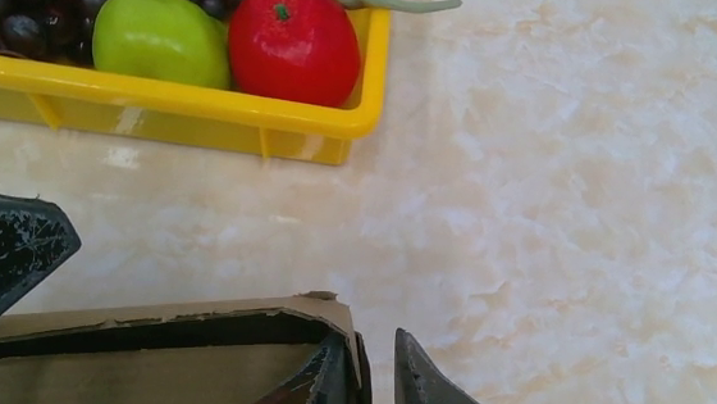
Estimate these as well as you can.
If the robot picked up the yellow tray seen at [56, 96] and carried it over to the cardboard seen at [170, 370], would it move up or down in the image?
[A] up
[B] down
B
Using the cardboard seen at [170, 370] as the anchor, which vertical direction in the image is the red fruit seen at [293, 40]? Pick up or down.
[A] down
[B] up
B
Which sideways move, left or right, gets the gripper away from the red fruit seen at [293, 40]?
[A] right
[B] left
A
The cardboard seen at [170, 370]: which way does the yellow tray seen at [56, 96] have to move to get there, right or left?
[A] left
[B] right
B
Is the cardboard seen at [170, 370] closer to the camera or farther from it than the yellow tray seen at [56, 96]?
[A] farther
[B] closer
B
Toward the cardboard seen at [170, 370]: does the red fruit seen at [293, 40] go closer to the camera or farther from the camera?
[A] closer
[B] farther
A
